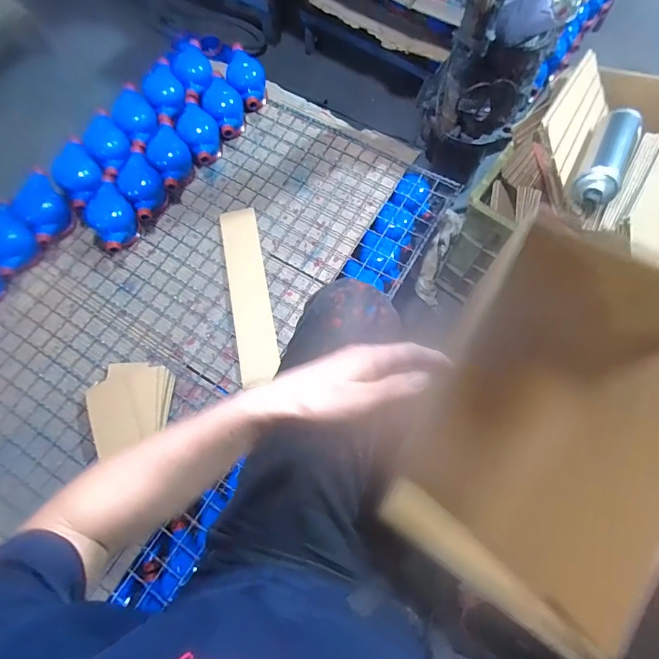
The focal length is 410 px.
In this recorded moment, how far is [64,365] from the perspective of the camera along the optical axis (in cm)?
74.0

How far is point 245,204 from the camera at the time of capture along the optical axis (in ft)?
2.762

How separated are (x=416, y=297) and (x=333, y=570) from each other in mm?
661

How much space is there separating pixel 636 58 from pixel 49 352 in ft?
5.792

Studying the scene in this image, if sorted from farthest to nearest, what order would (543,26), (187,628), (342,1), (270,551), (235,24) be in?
(235,24)
(342,1)
(543,26)
(270,551)
(187,628)

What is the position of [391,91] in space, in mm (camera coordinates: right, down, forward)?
(183, -705, 1207)

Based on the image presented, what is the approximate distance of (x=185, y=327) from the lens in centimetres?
76.6

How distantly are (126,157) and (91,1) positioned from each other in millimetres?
785

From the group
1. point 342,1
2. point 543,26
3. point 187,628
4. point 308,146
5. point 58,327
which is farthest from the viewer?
point 342,1

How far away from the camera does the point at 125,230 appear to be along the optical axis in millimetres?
792

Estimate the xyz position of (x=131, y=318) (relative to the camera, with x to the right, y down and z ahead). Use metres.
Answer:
(-0.373, -0.020, 0.768)

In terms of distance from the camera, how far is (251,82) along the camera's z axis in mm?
851

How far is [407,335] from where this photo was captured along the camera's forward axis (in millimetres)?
1014

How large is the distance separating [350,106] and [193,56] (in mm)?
490

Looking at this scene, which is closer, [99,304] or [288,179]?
[99,304]

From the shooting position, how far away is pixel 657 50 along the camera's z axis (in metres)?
1.246

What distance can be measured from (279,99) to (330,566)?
2.987 ft

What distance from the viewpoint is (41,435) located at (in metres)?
0.703

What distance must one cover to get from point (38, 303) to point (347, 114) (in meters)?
0.935

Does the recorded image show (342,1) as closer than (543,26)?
No

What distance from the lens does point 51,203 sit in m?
0.782

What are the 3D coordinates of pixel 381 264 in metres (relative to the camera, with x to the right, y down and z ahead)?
(0.101, -0.127, 0.795)

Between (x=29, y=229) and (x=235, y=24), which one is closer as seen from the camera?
(x=29, y=229)
